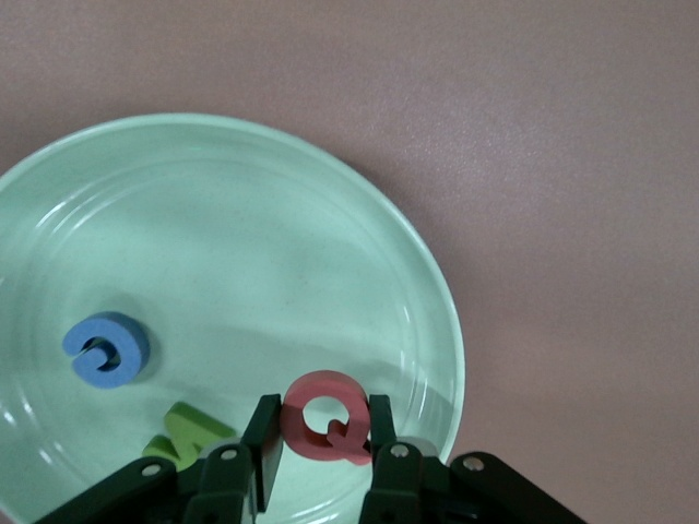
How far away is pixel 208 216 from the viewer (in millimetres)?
166

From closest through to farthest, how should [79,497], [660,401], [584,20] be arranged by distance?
[79,497]
[584,20]
[660,401]

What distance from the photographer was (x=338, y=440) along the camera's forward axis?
0.496 feet

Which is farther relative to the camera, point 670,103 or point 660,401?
point 660,401

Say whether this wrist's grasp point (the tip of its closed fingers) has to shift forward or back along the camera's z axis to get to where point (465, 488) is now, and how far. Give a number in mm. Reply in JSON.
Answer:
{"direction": "back", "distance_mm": 62}

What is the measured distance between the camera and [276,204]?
0.16 metres

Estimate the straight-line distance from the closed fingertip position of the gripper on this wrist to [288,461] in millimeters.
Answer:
44

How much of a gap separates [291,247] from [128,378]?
0.09 metres

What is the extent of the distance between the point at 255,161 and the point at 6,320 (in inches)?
4.66

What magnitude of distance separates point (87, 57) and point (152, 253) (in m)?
0.08

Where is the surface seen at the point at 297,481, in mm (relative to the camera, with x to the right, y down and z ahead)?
(-25, 100, 193)

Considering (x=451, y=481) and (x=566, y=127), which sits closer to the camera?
(x=451, y=481)

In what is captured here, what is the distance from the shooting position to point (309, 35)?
155 millimetres

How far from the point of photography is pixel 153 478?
0.10 meters

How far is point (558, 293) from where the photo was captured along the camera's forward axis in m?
0.18

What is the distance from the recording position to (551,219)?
171mm

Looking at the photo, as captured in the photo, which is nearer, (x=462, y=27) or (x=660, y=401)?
(x=462, y=27)

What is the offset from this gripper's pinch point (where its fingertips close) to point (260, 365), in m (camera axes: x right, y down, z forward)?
(-0.028, -0.016, 0.017)

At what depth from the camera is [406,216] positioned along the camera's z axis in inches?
6.71

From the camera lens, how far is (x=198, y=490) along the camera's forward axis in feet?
0.34

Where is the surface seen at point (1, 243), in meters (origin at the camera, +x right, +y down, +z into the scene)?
(-0.128, -0.007, 0.153)

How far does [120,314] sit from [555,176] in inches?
7.30

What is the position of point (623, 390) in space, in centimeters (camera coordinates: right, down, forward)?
(12.2, 5.7, 18.9)

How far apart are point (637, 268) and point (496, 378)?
0.07 meters

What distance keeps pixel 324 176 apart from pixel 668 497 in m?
0.22

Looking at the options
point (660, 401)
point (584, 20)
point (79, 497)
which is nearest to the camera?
point (79, 497)

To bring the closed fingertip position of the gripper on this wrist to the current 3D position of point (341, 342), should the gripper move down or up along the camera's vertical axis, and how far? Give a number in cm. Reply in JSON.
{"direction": "up", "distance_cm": 2.7}
